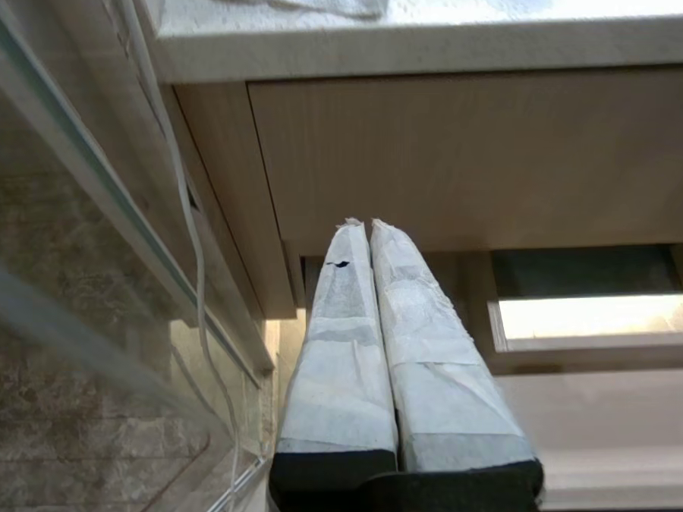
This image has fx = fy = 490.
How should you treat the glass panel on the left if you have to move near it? Move slowly and avoid bumping it.
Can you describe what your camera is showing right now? My two gripper fingers, wrapped in pale, worn tape, point toward a light wood-toned cabinet under a pale speckled countertop. On the left there is a glass panel with a cord hanging beside it and brownish marble-look tiles visible through it. On the right, below the cabinet front, is a recessed opening with a bright patch in it.
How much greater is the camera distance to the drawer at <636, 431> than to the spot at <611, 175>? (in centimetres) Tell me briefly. Roughly 21.4 cm farther from the camera.
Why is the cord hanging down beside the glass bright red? The cord hanging beside the glass isn't red; it's white or pale grey.
